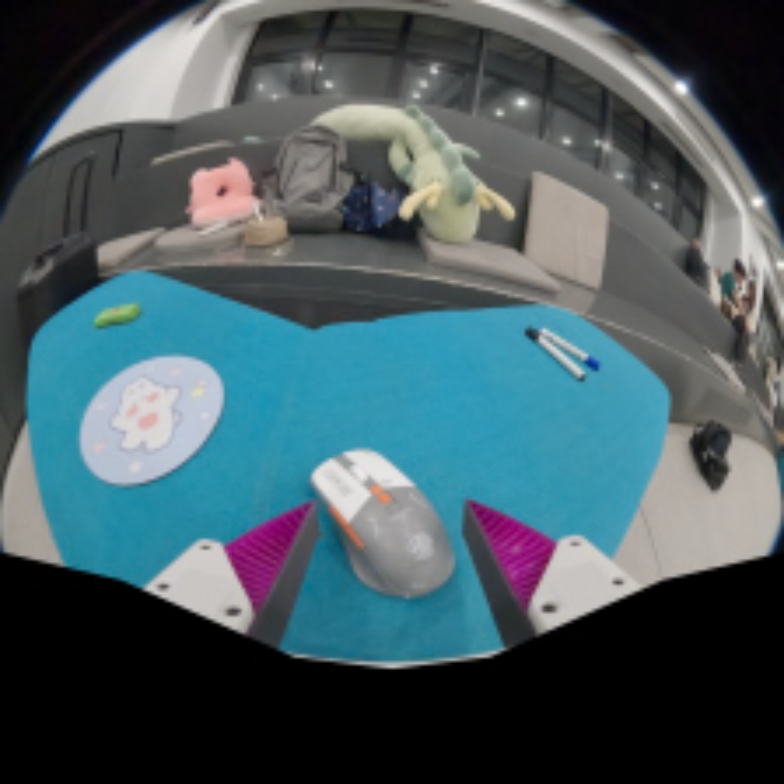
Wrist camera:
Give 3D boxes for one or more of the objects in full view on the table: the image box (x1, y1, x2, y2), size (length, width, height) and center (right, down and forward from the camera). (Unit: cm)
- gray computer mouse: [312, 448, 455, 598], [11.8, 5.9, 4.0], [-0.8, 9.1, 19.8] cm

